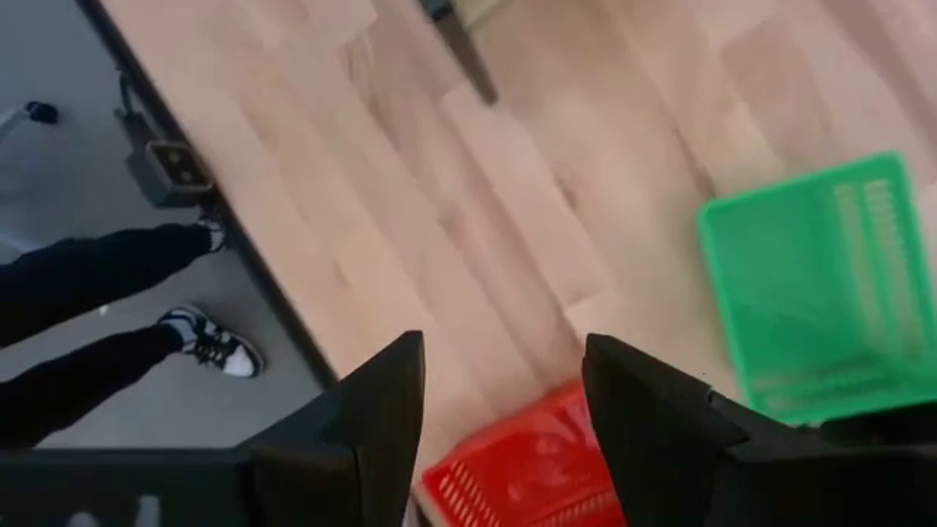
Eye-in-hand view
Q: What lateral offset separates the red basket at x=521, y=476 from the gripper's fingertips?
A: Should be 3.8 cm right.
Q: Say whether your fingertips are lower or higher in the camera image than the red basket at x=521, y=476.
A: In the camera image, the fingertips appear higher than the red basket at x=521, y=476.
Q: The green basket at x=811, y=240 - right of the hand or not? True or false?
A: True.
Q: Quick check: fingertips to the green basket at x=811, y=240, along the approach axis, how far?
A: 22.5 cm along the approach axis.
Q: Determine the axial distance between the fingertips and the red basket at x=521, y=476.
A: About 21.1 cm, forward only.
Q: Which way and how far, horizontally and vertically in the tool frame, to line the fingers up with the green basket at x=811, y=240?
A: The sideways and vertical offset from the gripper's axis to the green basket at x=811, y=240 is 23.8 cm right and 4.5 cm down.
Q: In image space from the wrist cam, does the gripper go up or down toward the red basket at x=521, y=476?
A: It has to go down to point at the red basket at x=521, y=476.
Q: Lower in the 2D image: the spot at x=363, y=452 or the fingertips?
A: The spot at x=363, y=452 is lower in the 2D image.
